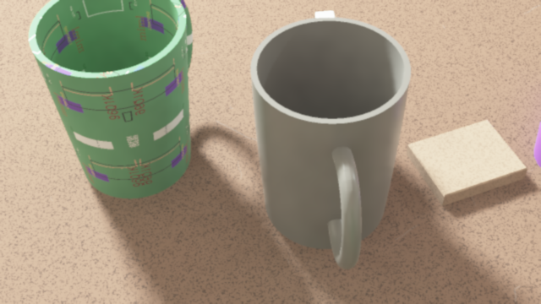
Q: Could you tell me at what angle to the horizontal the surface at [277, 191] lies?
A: 87°
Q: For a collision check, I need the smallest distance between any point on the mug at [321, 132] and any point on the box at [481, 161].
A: 2.7cm
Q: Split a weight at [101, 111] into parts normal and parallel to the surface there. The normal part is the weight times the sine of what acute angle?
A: 4°
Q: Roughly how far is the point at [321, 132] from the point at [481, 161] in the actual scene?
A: 15.5cm
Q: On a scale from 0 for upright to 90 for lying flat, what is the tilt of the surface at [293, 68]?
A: 2°
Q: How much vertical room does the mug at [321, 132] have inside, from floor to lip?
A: 10.8cm
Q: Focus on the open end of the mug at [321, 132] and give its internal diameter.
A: 7.7cm
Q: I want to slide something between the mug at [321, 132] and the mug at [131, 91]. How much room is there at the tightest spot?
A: 4.3cm
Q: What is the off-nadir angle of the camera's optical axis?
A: 42°
